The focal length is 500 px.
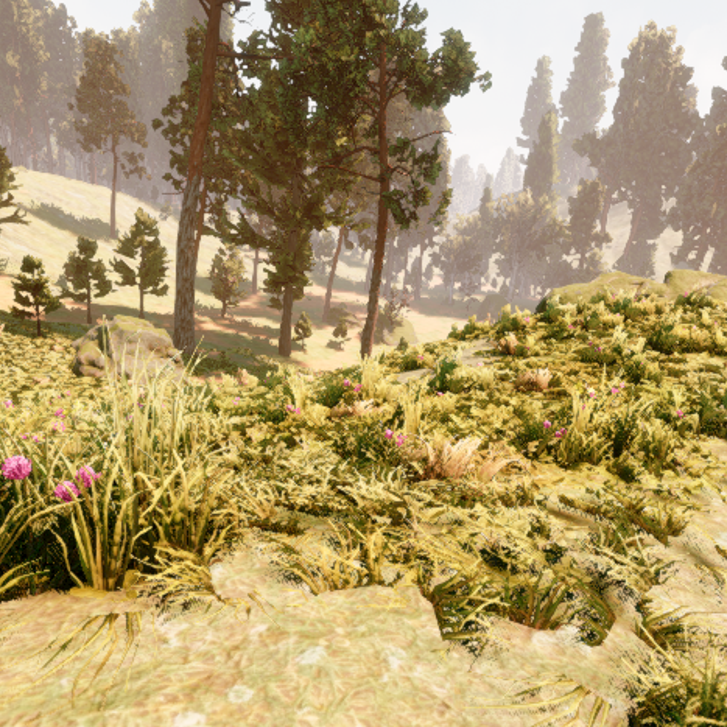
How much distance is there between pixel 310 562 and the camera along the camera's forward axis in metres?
1.27

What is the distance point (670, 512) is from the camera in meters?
2.13

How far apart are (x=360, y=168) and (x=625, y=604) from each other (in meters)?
69.0

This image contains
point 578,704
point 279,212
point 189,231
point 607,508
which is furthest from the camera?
point 279,212

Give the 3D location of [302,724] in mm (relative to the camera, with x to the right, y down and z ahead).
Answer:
(-96, 581, 771)

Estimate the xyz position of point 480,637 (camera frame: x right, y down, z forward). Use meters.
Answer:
(0.27, 0.63, 1.08)

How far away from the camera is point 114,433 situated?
68.4 inches

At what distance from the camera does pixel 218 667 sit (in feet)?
2.93

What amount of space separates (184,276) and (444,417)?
31374 millimetres

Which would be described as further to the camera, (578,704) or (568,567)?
(568,567)

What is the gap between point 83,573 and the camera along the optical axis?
1214mm

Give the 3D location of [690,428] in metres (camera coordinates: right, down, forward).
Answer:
(2.54, 0.51, 3.66)

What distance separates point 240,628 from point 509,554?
86 cm

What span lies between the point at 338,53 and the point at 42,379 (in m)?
19.3

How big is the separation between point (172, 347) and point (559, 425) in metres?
20.8

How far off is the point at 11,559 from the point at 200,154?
34368mm

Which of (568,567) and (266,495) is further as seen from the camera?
(266,495)

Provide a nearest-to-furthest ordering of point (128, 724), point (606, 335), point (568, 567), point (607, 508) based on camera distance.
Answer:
point (128, 724) < point (568, 567) < point (607, 508) < point (606, 335)

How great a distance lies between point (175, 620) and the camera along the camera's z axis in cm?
103

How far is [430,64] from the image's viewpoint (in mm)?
25832

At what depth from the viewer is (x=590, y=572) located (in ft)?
4.90

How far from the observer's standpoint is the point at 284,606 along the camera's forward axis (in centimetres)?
113

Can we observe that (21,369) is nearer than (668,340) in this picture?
No
